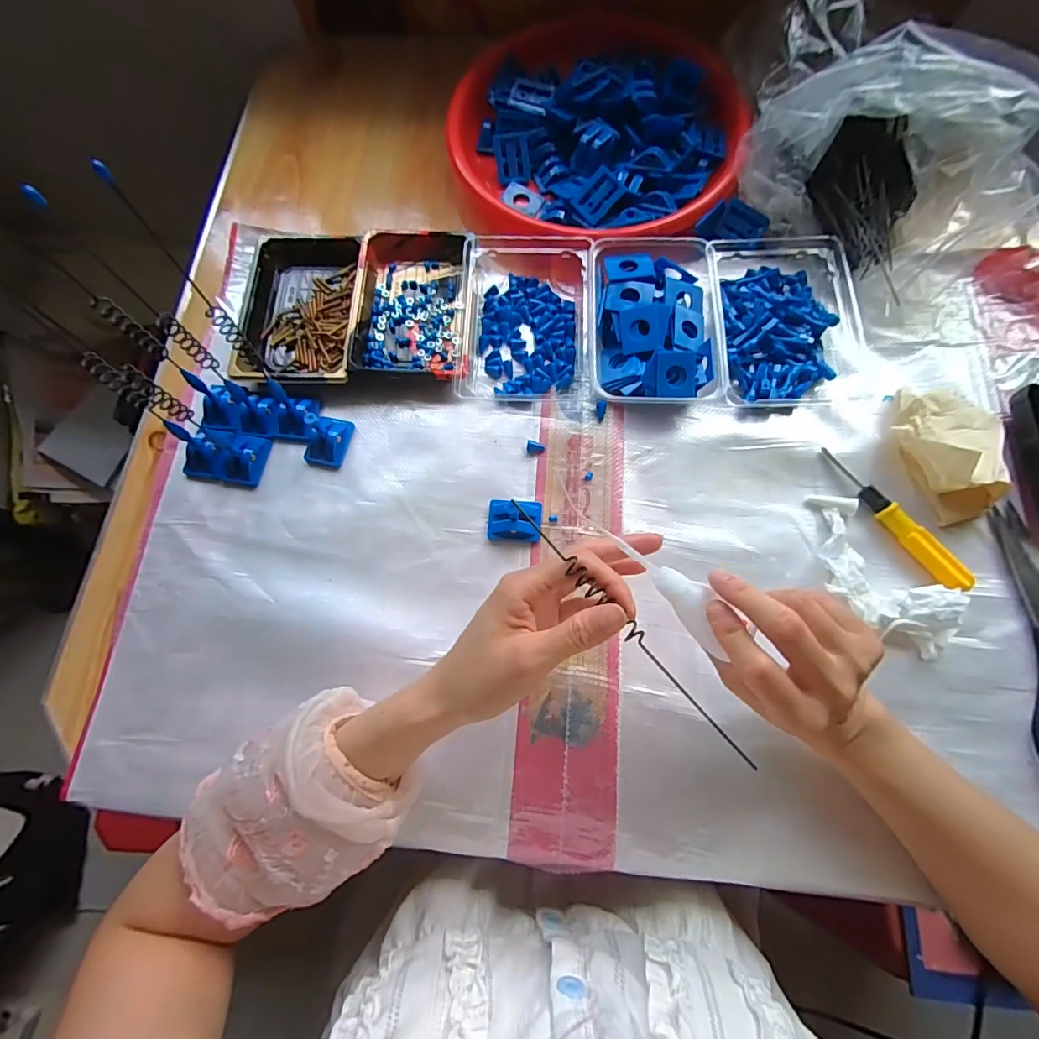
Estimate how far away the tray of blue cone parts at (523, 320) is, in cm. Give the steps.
Opposite edges: (525, 240), (525, 402)
Actual size across the line of sight ≈ 15.1 cm
Size in pixels = 402 - 240 = 162 px
Focal length ≈ 490 px
Depth = focal length · actual size / size in pixels = 490 · 15.1 / 162 = 45.7 cm
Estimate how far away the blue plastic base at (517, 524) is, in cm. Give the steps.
Opposite edges: (487, 522), (542, 522)
Actual size across the line of sight ≈ 4.5 cm
Size in pixels = 542 - 487 = 55 px
Depth = focal length · actual size / size in pixels = 490 · 4.5 / 55 = 40.1 cm
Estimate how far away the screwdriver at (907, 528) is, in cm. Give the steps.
Opposite edges: (820, 450), (967, 591)
Actual size across the line of sight ≈ 16.0 cm
Size in pixels = √((967 - 820)² + (591 - 450)²) = 204 px
Depth = focal length · actual size / size in pixels = 490 · 16.0 / 204 = 38.4 cm
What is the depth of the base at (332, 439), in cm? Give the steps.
Opposite edges: (335, 418), (322, 468)
Actual size across the line of sight ≈ 4.4 cm
Size in pixels = √((335 - 322)² + (468 - 418)²) = 52 px
Depth = focal length · actual size / size in pixels = 490 · 4.4 / 52 = 41.5 cm
